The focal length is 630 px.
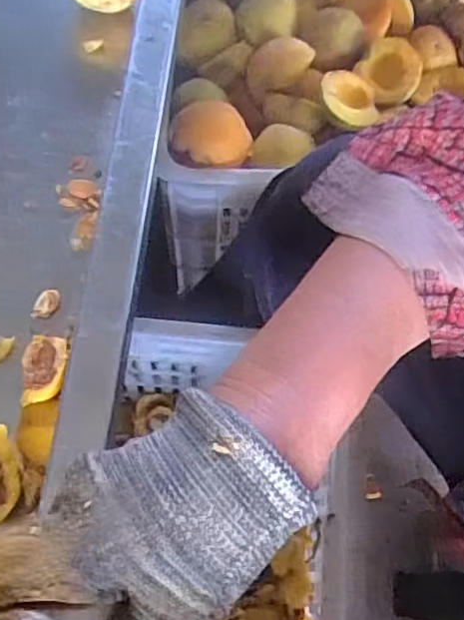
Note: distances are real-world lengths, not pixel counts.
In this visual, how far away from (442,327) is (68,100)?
307 mm

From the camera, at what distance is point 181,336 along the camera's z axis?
20.12 inches

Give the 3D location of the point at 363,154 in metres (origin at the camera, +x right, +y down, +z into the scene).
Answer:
(0.061, -0.073, 0.304)

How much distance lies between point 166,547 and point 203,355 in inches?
13.38

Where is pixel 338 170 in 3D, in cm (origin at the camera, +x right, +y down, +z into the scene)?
(5.0, -6.6, 30.7)

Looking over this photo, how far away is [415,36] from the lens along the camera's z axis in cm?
67.1

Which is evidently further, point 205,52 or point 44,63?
point 205,52

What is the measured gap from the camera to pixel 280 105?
0.621 metres

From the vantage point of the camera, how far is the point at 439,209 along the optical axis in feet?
0.874

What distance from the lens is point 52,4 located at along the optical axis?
1.589 ft

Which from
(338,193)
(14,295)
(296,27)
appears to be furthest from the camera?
(296,27)

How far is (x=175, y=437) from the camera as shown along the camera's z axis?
21.9cm

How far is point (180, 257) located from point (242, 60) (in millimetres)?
221

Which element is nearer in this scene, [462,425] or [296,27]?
[462,425]

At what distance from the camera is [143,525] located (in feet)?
0.637

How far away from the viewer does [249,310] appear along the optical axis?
1.728 ft

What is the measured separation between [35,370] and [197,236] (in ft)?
1.188

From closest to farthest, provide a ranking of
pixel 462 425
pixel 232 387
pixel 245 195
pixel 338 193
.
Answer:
pixel 232 387
pixel 338 193
pixel 462 425
pixel 245 195

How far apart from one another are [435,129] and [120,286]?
0.548 feet

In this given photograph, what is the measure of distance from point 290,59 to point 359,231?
41.1 cm

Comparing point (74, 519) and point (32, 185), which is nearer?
point (74, 519)

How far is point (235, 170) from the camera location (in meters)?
0.574

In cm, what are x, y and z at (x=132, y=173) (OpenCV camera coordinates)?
(-5.7, -7.8, 35.7)
